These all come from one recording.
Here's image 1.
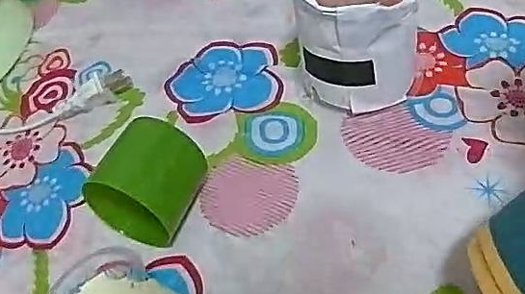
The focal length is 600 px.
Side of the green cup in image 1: left.
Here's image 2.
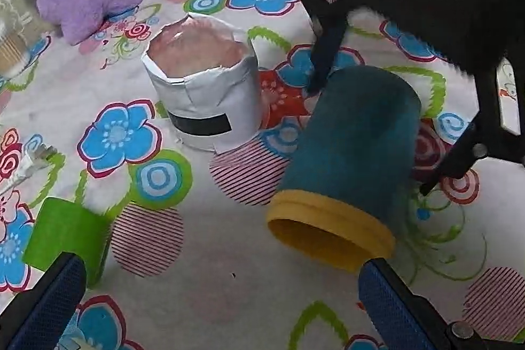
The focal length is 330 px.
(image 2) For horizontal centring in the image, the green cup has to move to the right.
